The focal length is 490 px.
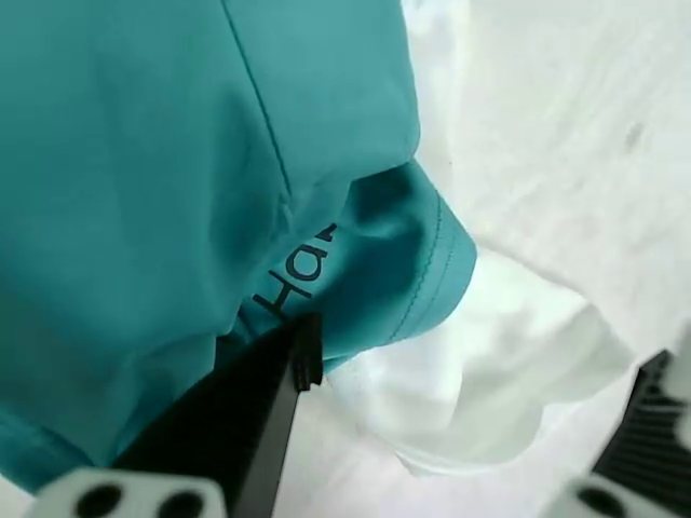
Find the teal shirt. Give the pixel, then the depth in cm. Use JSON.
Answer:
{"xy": [163, 162], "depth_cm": 9.8}

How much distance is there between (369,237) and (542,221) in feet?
0.258

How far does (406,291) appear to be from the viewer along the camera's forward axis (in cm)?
14.8

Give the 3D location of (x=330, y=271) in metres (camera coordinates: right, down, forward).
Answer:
(-0.005, 0.004, 0.171)

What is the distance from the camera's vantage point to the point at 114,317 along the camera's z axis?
0.106m

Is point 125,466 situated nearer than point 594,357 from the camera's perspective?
Yes

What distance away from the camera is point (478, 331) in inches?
7.65

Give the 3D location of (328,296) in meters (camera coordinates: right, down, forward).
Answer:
(-0.006, 0.013, 0.172)

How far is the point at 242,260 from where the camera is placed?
0.388 ft

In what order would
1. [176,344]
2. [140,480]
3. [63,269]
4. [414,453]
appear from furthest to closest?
[414,453] → [176,344] → [63,269] → [140,480]

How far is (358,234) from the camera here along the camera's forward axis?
160mm

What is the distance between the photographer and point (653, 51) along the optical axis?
183mm

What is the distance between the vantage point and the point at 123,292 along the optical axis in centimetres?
10.5

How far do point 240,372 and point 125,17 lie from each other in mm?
73

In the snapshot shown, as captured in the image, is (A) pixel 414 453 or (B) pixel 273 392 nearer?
(B) pixel 273 392

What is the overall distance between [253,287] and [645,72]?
0.168 meters

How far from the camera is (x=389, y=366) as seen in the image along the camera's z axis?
0.596ft
